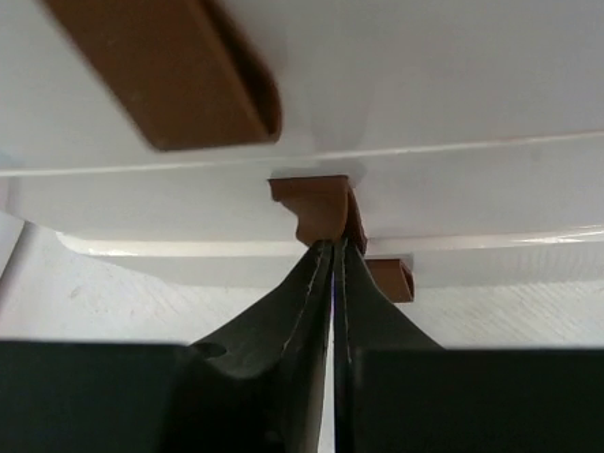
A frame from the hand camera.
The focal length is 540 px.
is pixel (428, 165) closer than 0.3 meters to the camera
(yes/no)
Yes
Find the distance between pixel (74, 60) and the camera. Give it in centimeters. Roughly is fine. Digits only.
9
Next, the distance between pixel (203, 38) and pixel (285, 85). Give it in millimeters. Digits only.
23
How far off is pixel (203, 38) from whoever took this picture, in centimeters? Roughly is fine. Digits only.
7
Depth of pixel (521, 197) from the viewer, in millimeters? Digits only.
135
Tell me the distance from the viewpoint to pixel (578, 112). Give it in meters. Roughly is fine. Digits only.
0.09
